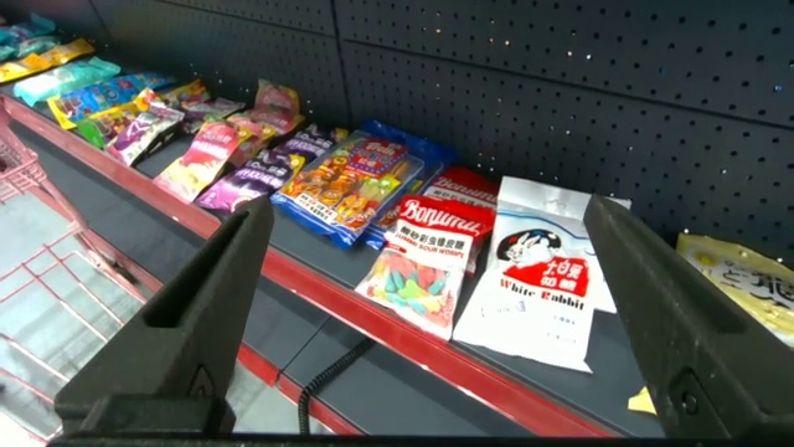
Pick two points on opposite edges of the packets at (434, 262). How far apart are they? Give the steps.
True span ≈ 10.1 cm
Endpoints: (384, 244), (464, 274)
Apparent span = √((464 - 384)² + (274 - 244)²) = 85 px
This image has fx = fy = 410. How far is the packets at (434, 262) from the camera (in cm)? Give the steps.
Distance from the camera = focal length · true span / apparent span = 410 · 10.1 / 85 = 48.7 cm
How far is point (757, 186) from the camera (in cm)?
44.8
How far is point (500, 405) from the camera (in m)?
0.424
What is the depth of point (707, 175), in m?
0.470
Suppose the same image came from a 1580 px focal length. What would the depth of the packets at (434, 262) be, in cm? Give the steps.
Distance from the camera = focal length · true span / apparent span = 1580 · 10.1 / 85 = 187.7 cm
